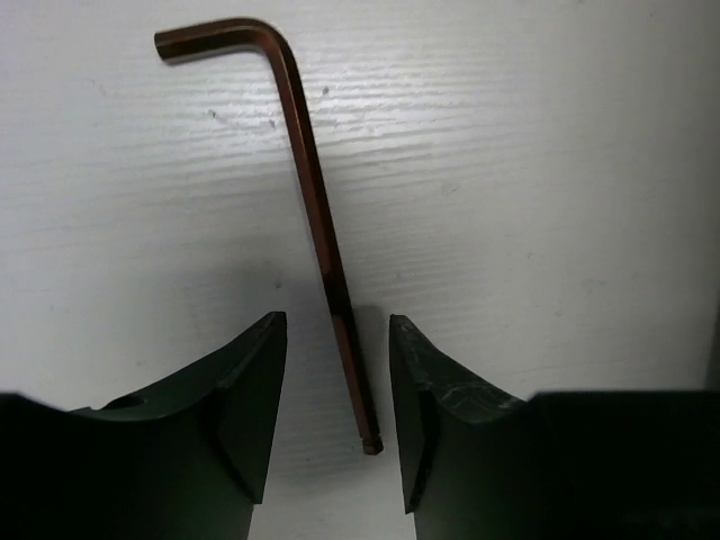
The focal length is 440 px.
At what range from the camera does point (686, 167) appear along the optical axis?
0.534ft

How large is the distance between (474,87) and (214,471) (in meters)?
0.138

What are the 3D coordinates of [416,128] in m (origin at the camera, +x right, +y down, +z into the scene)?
(0.022, -0.050, 0.150)

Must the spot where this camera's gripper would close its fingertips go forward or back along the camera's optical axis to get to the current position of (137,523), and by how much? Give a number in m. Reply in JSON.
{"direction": "back", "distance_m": 0.094}

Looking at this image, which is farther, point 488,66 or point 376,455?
point 376,455

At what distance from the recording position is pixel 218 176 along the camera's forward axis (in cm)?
14.7

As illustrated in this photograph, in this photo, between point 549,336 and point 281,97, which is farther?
point 549,336

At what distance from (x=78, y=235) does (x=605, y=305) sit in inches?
7.69

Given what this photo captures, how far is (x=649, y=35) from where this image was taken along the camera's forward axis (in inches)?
5.92

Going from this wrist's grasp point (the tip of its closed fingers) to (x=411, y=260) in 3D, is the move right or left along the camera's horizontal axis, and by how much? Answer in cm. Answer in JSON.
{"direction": "right", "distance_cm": 2.7}

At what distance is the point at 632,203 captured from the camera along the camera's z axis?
0.537ft

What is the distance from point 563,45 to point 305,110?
0.296 feet

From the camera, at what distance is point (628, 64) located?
0.152 meters

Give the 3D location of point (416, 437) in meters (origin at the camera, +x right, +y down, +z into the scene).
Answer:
(0.011, 0.027, 0.073)

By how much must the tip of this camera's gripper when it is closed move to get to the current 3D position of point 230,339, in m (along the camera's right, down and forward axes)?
(-0.039, 0.007, 0.011)

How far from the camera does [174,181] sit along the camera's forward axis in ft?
0.480

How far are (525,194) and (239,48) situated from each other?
109 millimetres

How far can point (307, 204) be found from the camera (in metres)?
0.150

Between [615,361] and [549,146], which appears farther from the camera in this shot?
[615,361]

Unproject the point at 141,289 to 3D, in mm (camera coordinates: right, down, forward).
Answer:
(-73, 5, 153)

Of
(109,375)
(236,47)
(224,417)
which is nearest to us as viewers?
(224,417)

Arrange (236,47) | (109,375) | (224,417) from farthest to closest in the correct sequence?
(109,375), (236,47), (224,417)

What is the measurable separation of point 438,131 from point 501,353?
8.8cm

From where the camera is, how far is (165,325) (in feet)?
0.516

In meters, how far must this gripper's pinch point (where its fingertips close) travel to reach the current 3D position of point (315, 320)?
0.015

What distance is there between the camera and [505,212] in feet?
0.525

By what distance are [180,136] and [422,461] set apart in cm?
12.5
